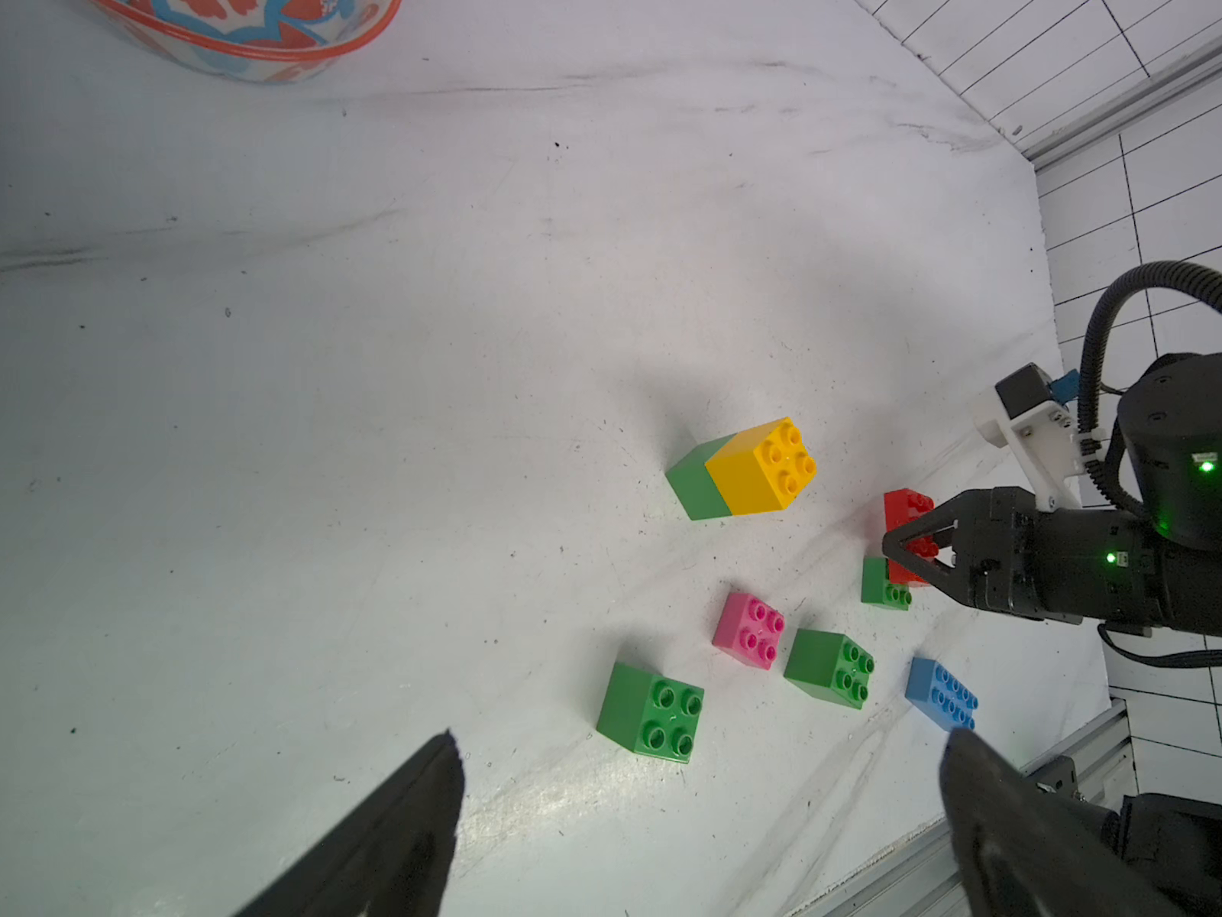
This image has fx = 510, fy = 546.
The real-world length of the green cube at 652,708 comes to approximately 4.6 cm.
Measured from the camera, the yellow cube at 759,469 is 23.9 cm away.
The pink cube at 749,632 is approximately 3.6 cm in width.
